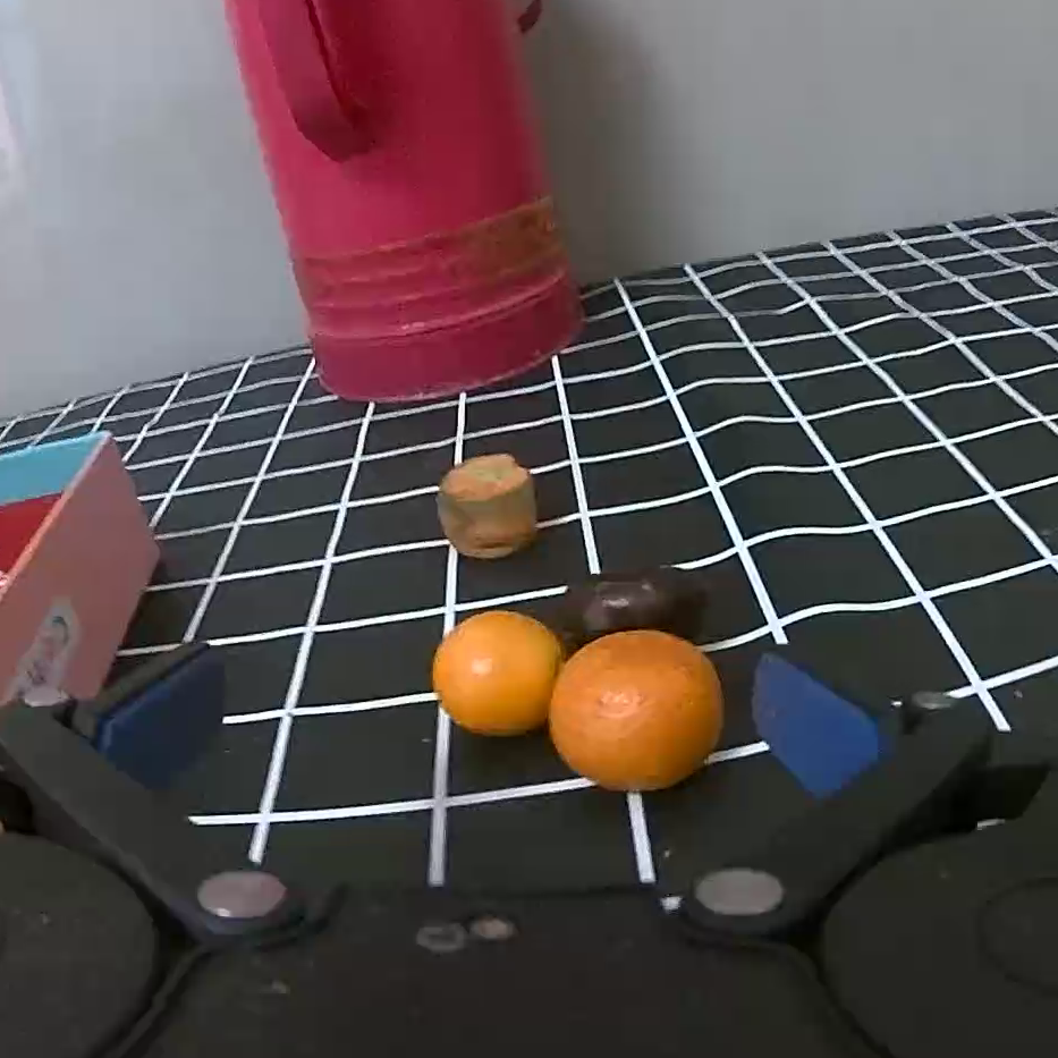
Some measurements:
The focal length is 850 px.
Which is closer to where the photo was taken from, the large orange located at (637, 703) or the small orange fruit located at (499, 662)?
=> the large orange
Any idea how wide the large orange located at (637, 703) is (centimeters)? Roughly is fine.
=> around 4 cm
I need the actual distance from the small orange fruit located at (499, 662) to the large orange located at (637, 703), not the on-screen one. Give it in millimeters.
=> around 40 mm
